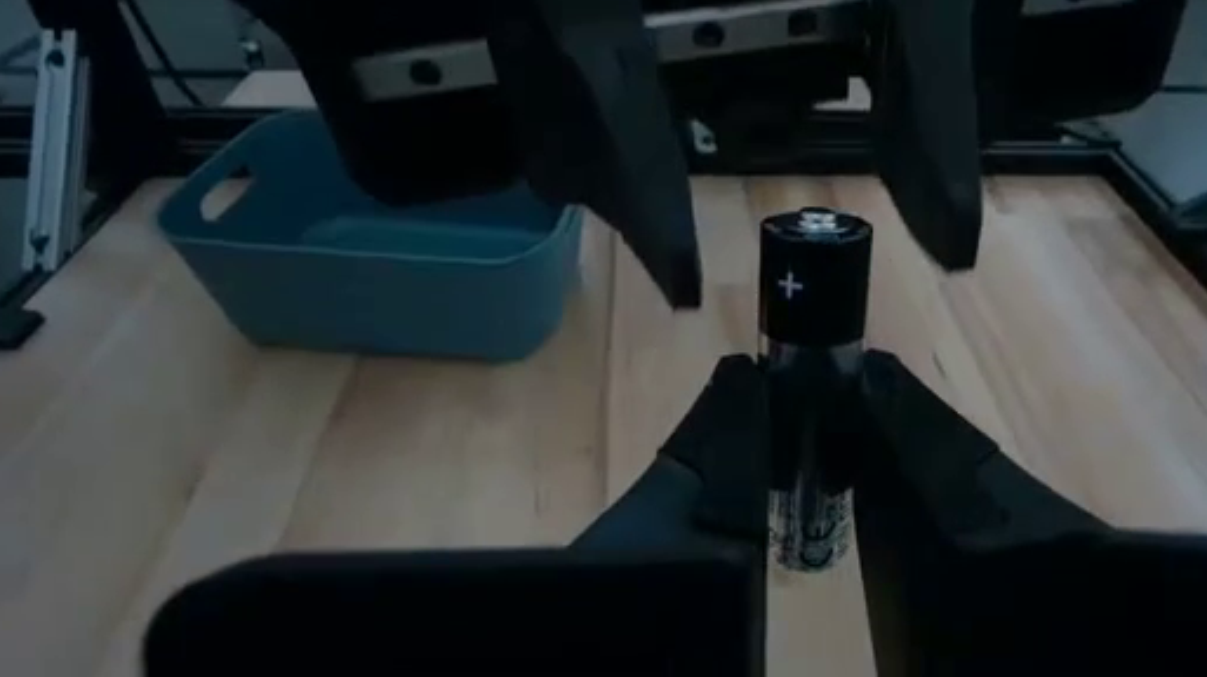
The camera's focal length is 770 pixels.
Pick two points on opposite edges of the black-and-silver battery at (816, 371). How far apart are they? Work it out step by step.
Real size ≈ 4.9 cm
Opposite edges: (816, 208), (816, 570)
Size in pixels = 570 − 208 = 362 px
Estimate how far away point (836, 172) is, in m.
0.59
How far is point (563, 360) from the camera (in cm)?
41.9
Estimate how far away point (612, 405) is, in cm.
39.5
